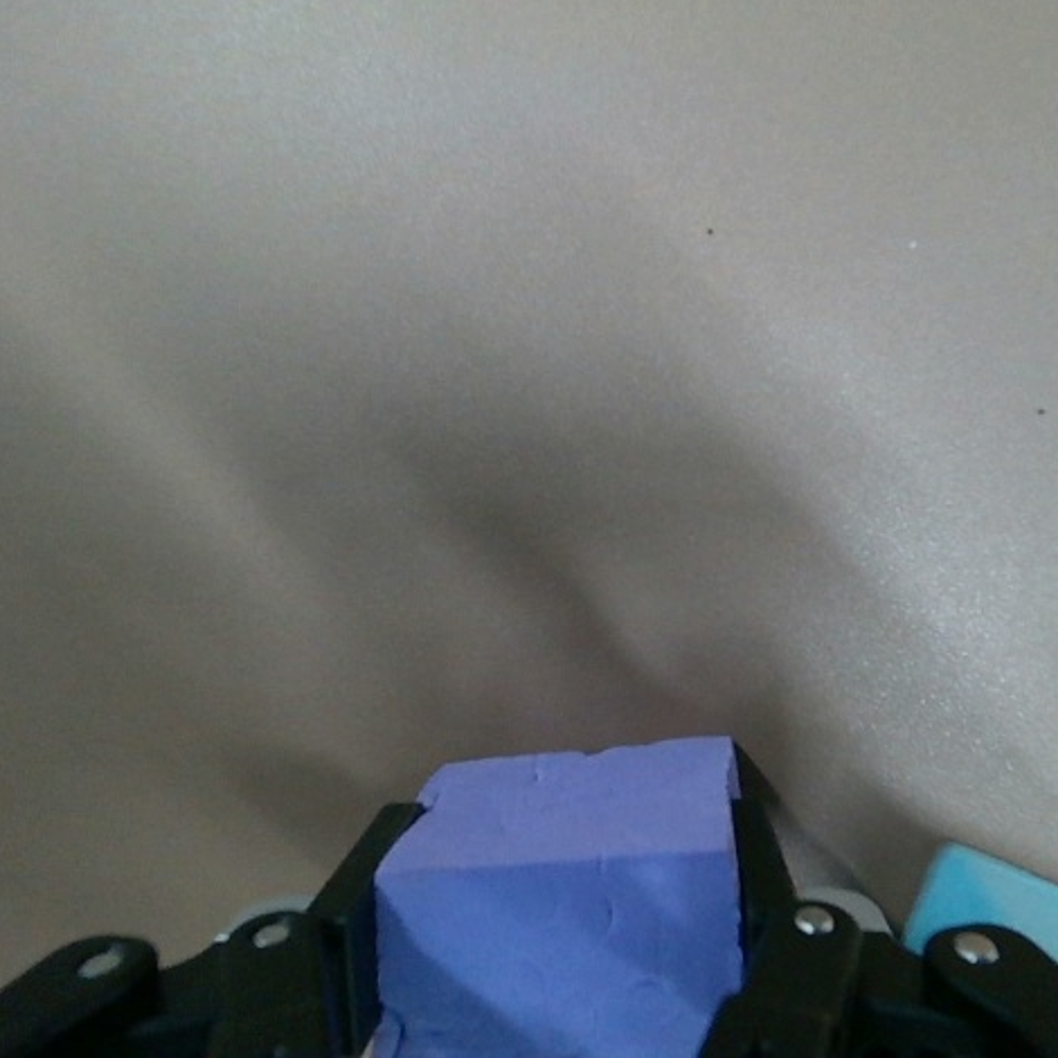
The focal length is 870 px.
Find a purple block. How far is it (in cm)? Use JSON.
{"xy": [559, 901], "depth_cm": 12.2}
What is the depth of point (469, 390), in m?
0.176
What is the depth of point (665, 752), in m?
0.163
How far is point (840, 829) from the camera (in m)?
0.171
